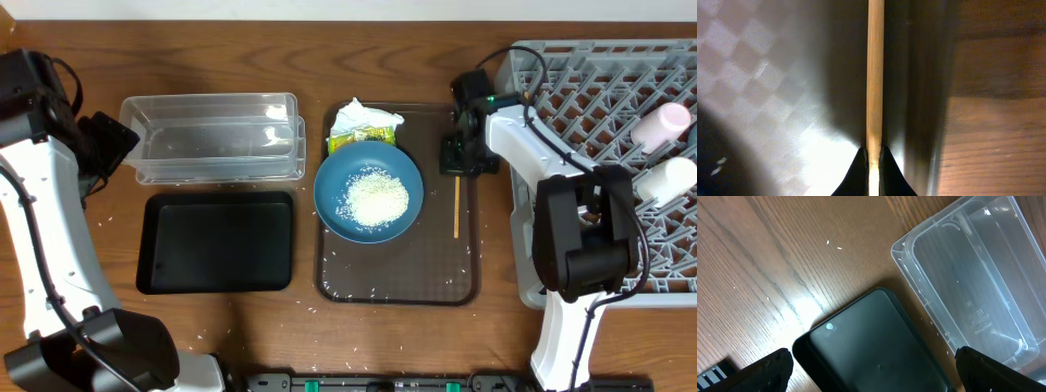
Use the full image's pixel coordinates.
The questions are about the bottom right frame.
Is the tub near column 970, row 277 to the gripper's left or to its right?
right
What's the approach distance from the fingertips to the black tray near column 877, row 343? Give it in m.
0.183 m
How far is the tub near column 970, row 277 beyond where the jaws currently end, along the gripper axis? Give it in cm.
22.6 cm
